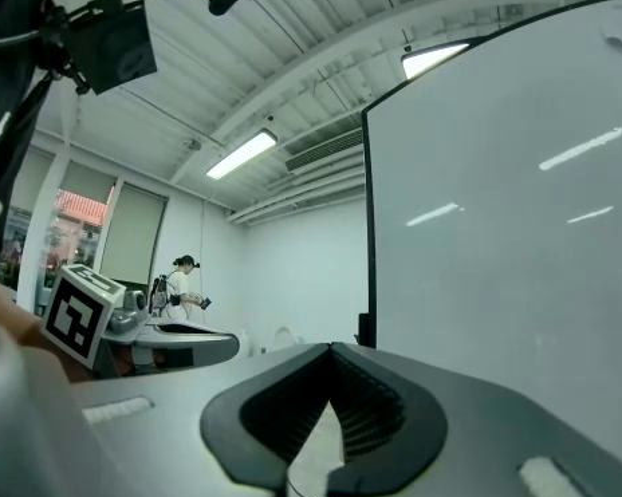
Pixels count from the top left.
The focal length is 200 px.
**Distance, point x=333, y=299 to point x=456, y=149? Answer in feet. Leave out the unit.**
7.7

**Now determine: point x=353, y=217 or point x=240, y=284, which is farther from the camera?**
point x=240, y=284

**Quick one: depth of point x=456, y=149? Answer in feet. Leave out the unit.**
1.0

